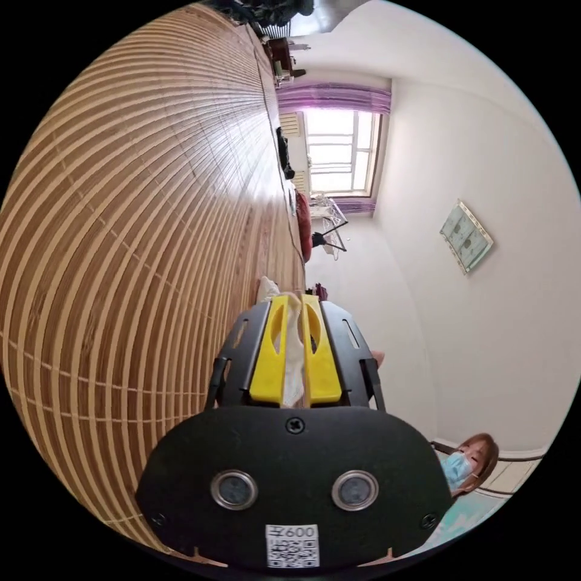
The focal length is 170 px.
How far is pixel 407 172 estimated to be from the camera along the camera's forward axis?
101.14 inches

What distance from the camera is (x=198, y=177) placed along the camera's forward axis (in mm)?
146

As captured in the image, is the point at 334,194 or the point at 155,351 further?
the point at 334,194

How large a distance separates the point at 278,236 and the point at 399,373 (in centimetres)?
337.3

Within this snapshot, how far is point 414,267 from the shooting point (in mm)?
3068

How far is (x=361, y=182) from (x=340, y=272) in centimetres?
291.3

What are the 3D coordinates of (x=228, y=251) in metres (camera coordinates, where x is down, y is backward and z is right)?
(-0.065, -0.233, -0.094)

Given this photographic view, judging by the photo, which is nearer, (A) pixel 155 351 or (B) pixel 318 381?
(B) pixel 318 381

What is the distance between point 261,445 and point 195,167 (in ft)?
0.764

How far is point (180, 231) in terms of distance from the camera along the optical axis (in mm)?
128

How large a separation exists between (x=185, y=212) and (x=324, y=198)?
4.531 metres

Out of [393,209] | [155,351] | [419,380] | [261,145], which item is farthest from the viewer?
[393,209]

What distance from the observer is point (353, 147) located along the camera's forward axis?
10.710ft

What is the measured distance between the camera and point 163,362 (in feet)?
0.326

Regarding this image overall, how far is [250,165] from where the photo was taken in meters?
0.328

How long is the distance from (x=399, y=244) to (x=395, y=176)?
169.1 centimetres

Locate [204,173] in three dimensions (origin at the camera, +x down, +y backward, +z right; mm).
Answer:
(-148, -158, -107)

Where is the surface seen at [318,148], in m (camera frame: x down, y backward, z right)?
(-3.727, -3.343, 0.628)

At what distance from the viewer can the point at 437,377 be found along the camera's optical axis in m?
2.287

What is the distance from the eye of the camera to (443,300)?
2.289 metres

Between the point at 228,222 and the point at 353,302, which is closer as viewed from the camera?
the point at 228,222

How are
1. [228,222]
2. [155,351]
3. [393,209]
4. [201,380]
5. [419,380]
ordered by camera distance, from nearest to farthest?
[155,351]
[201,380]
[228,222]
[419,380]
[393,209]

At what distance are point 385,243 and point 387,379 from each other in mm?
3365
